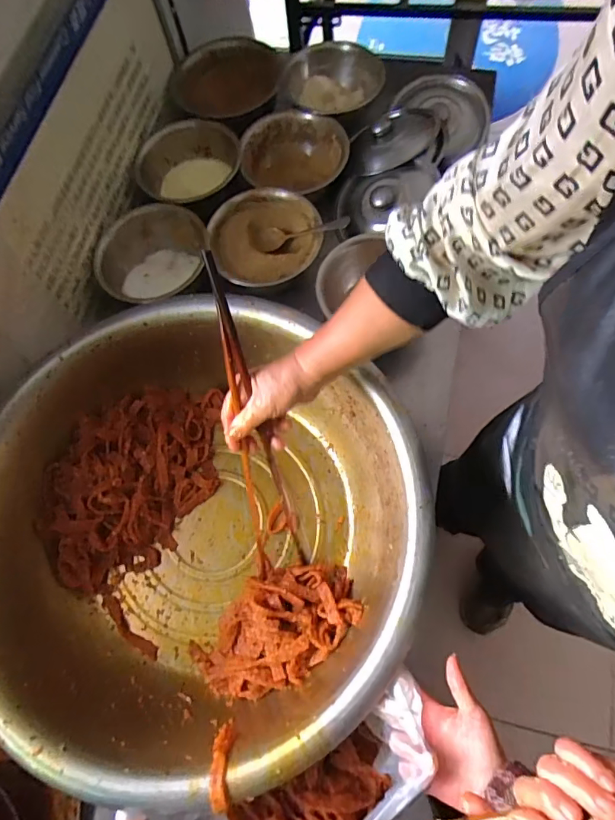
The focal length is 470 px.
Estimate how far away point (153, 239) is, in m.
0.74
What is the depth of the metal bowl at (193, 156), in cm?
84.5
